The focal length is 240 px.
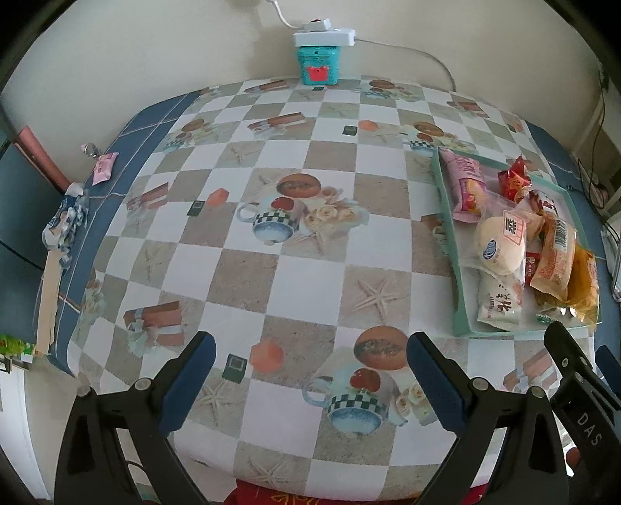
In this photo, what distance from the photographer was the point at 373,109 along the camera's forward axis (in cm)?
32.6

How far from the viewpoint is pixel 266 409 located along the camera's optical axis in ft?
0.579

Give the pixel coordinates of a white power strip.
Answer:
(323,38)

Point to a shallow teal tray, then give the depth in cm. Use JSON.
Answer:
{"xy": [446, 218], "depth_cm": 21.4}

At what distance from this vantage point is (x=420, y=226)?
234 millimetres

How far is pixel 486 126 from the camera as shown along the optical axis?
0.304 m

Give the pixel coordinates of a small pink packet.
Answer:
(104,171)

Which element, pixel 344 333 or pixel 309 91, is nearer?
pixel 344 333

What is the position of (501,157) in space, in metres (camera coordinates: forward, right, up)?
(0.268, 0.319, 0.181)

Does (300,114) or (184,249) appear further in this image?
(300,114)

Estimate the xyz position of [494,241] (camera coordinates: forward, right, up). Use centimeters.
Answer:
(16.0, 16.1, 2.2)

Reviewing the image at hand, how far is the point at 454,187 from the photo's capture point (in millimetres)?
219

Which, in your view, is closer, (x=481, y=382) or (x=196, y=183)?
(x=481, y=382)

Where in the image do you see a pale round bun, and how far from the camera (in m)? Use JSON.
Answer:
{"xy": [501, 245], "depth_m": 0.157}

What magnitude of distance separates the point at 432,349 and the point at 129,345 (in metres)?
0.294

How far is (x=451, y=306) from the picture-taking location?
198mm

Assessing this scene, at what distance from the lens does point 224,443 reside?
6.42 inches

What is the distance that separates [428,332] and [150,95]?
847 mm

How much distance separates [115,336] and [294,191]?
28.9cm

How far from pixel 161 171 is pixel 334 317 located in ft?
1.168

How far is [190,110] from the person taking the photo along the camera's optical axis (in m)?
0.397
